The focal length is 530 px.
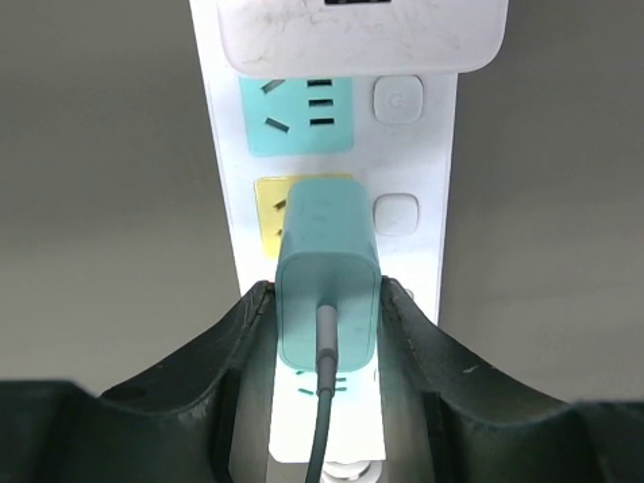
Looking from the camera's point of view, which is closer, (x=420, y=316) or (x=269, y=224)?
(x=420, y=316)

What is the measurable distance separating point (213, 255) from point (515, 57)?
0.474 ft

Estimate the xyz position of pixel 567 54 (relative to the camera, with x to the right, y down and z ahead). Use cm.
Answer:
(8.7, -6.6, 18.3)

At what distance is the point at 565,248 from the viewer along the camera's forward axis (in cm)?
23.0

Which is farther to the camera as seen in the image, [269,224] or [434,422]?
[269,224]

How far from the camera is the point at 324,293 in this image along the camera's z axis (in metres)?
0.138

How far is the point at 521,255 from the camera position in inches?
9.13

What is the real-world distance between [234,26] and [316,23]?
1.5cm

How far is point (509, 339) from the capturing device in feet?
0.852

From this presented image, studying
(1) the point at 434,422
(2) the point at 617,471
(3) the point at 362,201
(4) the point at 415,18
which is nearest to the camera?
(2) the point at 617,471

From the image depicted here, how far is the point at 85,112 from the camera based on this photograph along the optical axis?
0.196 metres

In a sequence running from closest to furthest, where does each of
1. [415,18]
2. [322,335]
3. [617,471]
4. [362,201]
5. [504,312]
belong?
[617,471] → [415,18] → [322,335] → [362,201] → [504,312]

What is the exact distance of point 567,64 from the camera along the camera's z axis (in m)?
0.185

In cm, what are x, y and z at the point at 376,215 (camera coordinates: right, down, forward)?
(1.9, -0.9, 18.5)

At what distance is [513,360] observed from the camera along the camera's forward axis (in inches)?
10.56

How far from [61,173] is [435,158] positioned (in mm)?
147

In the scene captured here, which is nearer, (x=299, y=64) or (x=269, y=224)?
(x=299, y=64)

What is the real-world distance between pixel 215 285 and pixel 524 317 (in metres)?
0.146

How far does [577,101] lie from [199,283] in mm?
174

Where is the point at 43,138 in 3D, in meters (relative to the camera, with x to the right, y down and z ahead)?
(-0.108, -0.040, 0.202)

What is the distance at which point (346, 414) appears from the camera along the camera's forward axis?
24.7cm

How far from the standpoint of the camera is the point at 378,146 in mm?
171

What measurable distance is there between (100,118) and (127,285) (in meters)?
0.081
